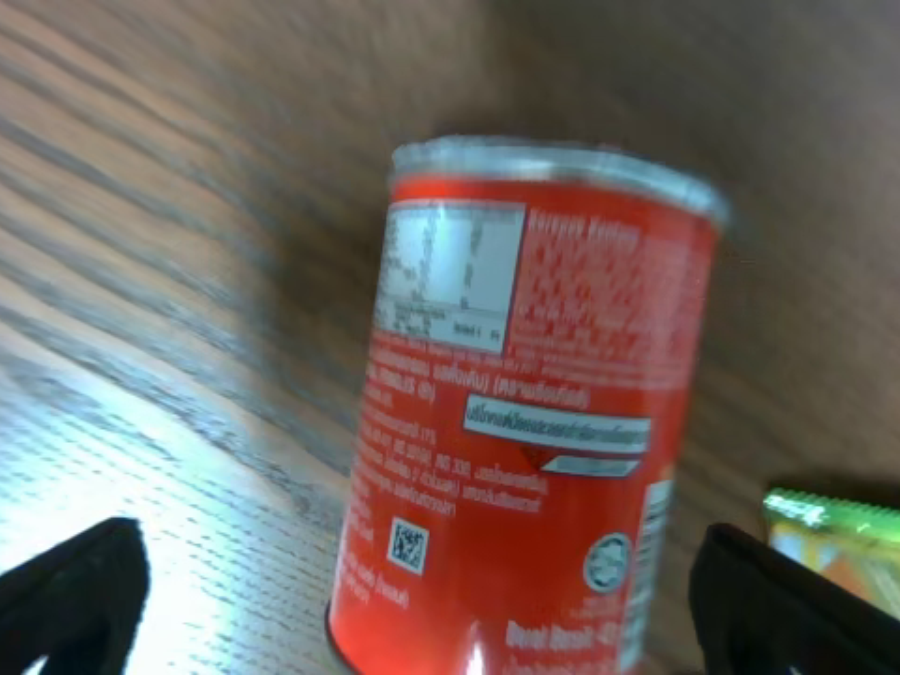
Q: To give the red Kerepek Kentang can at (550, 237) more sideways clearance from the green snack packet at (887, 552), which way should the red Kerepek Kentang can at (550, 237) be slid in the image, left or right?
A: Left.
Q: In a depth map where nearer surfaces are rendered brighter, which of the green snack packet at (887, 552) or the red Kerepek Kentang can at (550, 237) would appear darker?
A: The green snack packet.
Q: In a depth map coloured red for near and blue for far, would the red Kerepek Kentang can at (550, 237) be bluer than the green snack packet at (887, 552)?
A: No.
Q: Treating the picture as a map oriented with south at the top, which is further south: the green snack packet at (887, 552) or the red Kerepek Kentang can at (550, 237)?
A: The red Kerepek Kentang can.
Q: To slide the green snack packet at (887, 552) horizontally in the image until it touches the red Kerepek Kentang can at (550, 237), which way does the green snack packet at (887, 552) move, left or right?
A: Left.
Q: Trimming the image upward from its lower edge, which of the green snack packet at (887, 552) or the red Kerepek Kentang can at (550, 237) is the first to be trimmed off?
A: The green snack packet.
